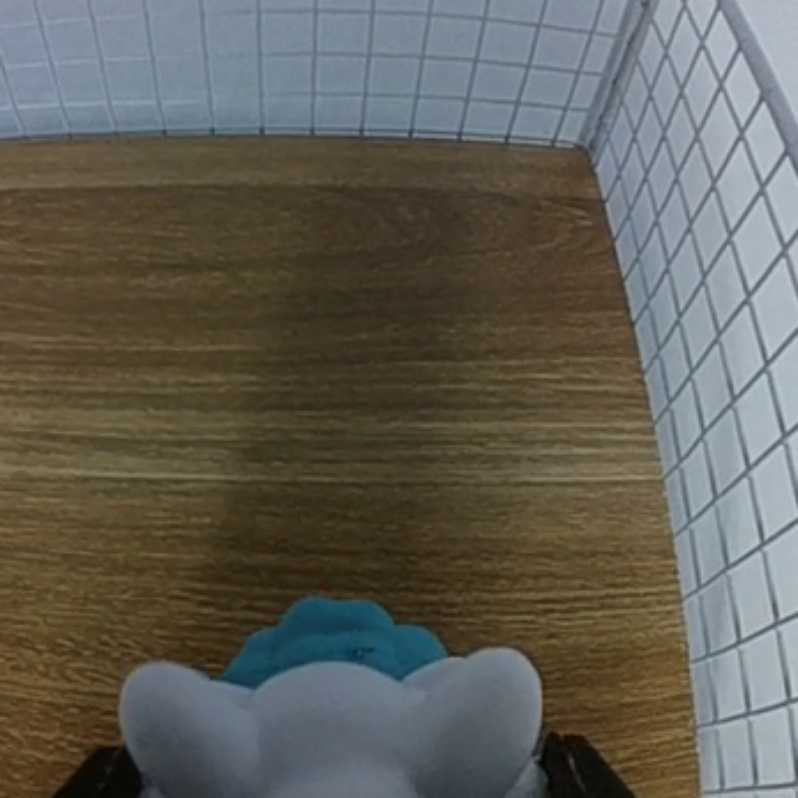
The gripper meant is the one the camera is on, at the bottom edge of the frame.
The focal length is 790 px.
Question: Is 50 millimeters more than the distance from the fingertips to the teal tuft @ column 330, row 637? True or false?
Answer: true

